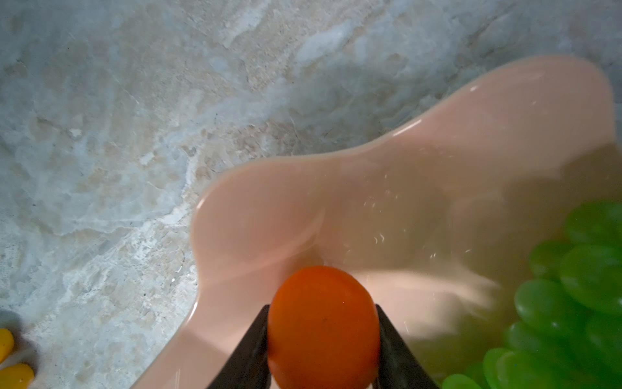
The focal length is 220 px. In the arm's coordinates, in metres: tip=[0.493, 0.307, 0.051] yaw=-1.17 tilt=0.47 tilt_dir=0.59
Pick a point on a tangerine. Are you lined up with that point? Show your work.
Tangerine: at (323, 331)
Going straight down, the gripper lands at: (317, 316)
Error right in the image ≈ 0.005 m
Error up in the image ≈ 0.009 m (measured parallel to the ground, though from here the point appears below the landing spot)
Image right, in the arm's axes = (cos(yaw), sin(yaw)) = (cos(-1.17), sin(-1.17)) = (0.390, -0.921)
Image up, in the arm's axes = (-sin(yaw), cos(yaw)) = (0.921, 0.390)
Move = error right × image right + error up × image up = 0.005 × (0.390, -0.921) + 0.009 × (0.921, 0.390) = (0.010, -0.001) m
Goal = tip + move = (0.493, 0.307) + (0.010, -0.001) = (0.503, 0.306) m
Length of the move = √(0.010² + (-0.001)²) = 0.010 m
Lined up (within 0.02 m)? 0.010 < 0.02, so yes
